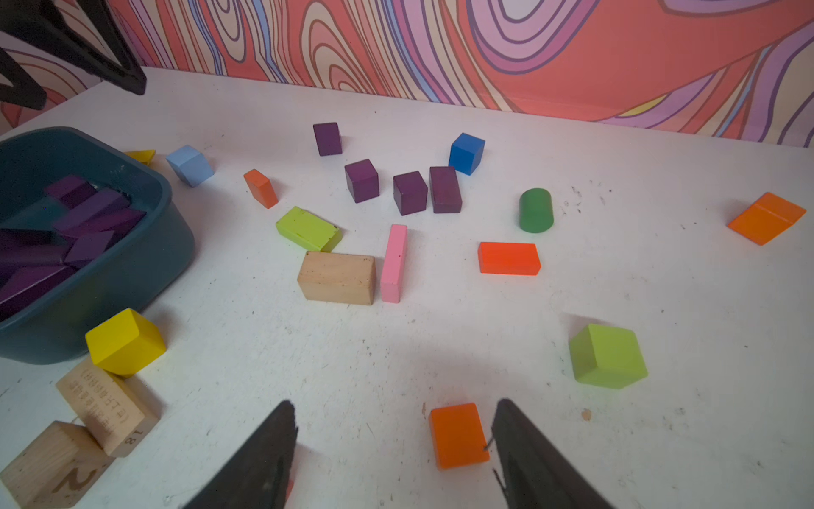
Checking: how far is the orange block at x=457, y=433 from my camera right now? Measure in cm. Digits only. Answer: 17.5
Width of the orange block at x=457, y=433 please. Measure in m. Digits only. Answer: 0.032
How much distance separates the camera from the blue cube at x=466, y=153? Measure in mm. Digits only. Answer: 333
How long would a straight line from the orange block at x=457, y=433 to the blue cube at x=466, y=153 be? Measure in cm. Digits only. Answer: 26.9
